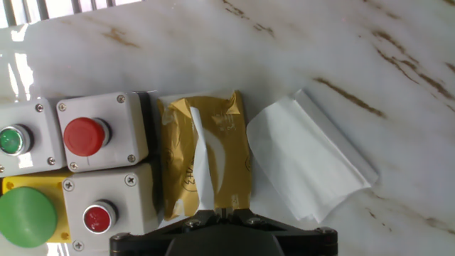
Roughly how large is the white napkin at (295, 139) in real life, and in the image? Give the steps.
True size ≈ 13.6 cm
Opposite edges: (271, 104), (340, 202)
Size in the image = sqrt((340 - 271)^2 + (202 - 104)^2) = 120 px
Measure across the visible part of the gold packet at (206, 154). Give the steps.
True size ≈ 9.3 cm
Opposite edges: (162, 158), (249, 151)
Size in the image = sqrt((249 - 162)^2 + (158 - 151)^2) = 87 px
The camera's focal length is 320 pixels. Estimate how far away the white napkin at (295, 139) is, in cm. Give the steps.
Distance = focal length * true size / size in the image = 320 * 13.6 / 120 = 36.3 cm
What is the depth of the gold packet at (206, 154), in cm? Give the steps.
Distance = focal length * true size / size in the image = 320 * 9.3 / 87 = 34.2 cm
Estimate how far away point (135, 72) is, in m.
0.366
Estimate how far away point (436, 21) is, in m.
0.342
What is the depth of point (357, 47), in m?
0.350
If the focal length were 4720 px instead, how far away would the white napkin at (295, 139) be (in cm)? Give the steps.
Distance = focal length * true size / size in the image = 4720 * 13.6 / 120 = 534.9 cm
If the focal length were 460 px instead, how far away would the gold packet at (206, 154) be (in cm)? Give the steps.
Distance = focal length * true size / size in the image = 460 * 9.3 / 87 = 49.2 cm
